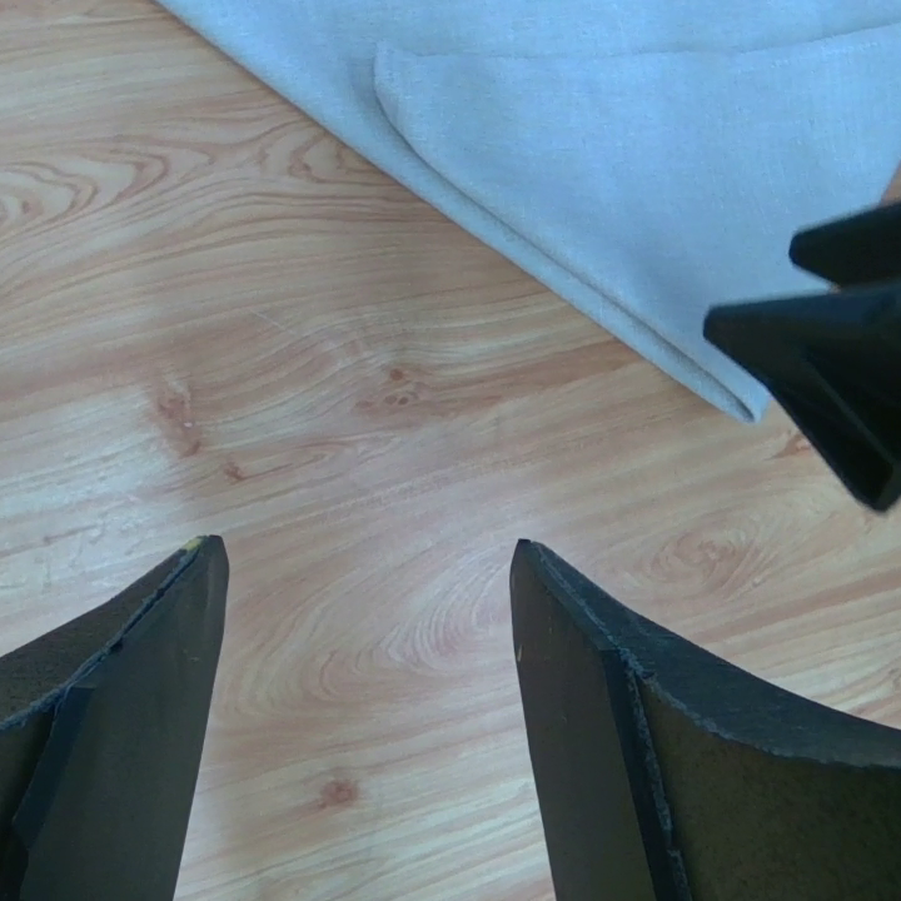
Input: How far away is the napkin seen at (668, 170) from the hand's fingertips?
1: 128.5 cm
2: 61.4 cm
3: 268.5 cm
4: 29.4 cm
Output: 4
